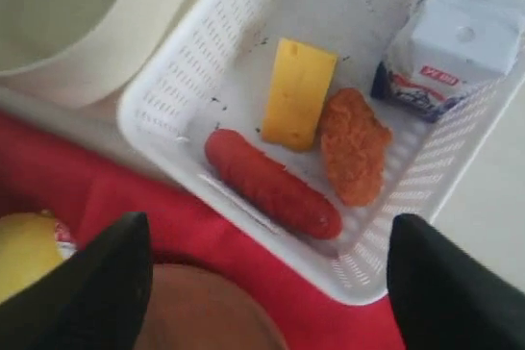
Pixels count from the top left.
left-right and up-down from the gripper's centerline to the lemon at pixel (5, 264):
left 13.6 cm / down 8.5 cm
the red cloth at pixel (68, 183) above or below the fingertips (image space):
above
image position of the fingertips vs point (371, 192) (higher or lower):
lower
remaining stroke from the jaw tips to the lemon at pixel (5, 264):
10.5 cm
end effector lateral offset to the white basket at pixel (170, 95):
left 5.3 cm
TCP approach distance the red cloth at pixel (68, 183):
16.3 cm
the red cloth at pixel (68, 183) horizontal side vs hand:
left
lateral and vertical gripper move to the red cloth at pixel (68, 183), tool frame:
left 12.3 cm / down 6.9 cm
